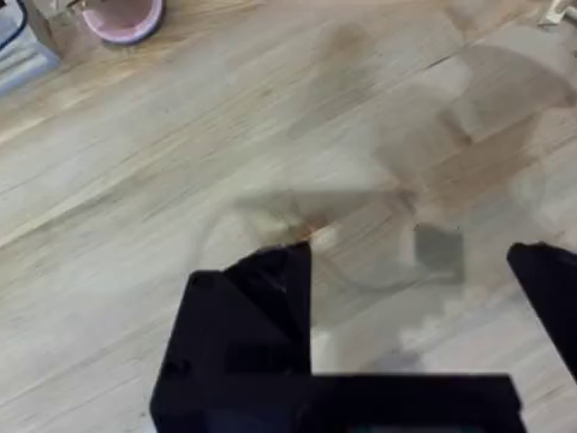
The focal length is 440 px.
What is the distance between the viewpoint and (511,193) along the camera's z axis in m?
0.425

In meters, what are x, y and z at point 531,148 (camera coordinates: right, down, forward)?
(0.243, -0.068, 0.426)

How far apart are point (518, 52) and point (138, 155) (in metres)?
0.396

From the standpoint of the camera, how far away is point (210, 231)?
0.439 meters

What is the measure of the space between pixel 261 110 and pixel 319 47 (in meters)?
0.086

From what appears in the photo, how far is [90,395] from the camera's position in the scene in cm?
43.6

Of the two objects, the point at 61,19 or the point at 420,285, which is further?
the point at 61,19

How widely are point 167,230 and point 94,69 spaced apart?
18.0cm

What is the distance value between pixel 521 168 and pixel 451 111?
0.296ft

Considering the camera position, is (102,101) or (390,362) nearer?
(390,362)

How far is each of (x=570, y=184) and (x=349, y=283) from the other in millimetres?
241

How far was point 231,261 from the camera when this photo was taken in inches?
17.22

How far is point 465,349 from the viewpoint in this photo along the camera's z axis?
419 millimetres

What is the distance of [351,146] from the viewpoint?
17.13 inches

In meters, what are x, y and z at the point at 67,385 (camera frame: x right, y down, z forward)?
(-0.215, 0.165, 0.438)

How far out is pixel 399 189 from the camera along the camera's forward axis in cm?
43.1

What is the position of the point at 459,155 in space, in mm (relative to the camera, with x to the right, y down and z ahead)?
(171, -61, 429)

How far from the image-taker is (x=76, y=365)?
17.26 inches

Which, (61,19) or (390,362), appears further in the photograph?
(61,19)

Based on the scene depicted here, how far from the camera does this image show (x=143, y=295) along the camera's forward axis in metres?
0.439

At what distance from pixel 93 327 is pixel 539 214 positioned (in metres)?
0.454
